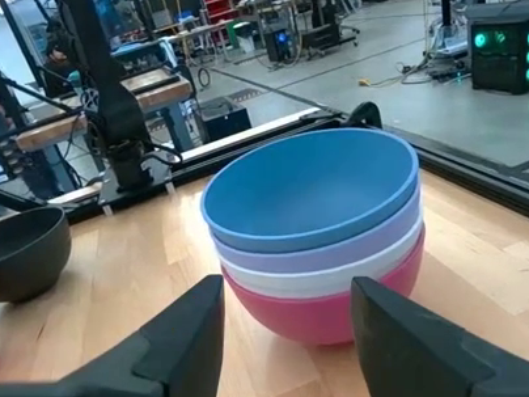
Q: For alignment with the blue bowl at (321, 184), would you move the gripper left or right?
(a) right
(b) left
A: a
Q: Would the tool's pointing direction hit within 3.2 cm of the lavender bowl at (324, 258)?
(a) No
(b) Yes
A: a
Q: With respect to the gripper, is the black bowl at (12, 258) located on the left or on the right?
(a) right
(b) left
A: b
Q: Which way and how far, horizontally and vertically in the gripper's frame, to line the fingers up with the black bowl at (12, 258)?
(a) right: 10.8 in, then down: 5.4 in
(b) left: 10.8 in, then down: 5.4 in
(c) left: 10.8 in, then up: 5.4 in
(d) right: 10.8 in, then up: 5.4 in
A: b
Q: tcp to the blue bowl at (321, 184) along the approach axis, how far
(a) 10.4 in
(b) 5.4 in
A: a
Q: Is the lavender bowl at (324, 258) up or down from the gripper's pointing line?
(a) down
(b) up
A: a
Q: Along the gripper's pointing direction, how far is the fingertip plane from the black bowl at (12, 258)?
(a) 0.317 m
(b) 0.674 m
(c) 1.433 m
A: a
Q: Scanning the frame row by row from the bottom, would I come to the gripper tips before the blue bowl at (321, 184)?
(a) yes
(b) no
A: a
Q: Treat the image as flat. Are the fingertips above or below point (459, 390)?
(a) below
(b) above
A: b
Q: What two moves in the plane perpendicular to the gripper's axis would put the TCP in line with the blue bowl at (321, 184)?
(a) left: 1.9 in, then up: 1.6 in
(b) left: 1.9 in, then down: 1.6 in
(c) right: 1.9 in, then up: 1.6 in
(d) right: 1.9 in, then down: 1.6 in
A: d
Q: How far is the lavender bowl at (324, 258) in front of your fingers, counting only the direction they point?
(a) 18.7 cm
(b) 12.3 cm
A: b
